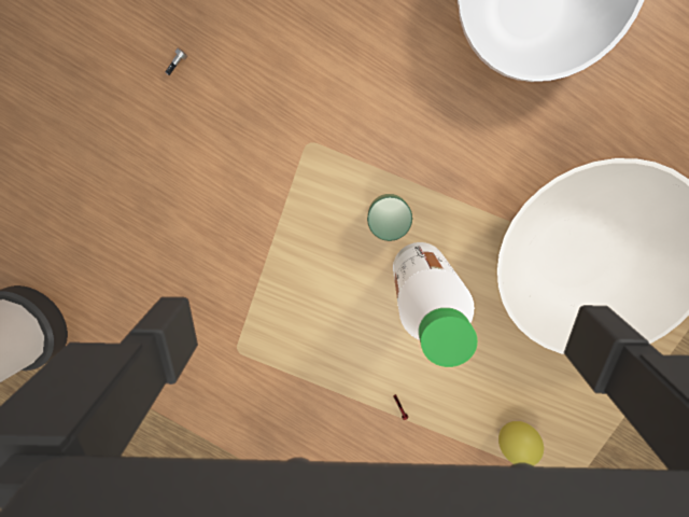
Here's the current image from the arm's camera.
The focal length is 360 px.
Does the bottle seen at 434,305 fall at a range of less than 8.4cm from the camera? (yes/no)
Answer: No.
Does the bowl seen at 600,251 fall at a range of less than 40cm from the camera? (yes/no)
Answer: Yes.
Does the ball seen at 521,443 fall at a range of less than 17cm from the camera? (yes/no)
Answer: No.
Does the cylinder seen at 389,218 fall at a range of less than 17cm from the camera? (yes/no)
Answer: No.
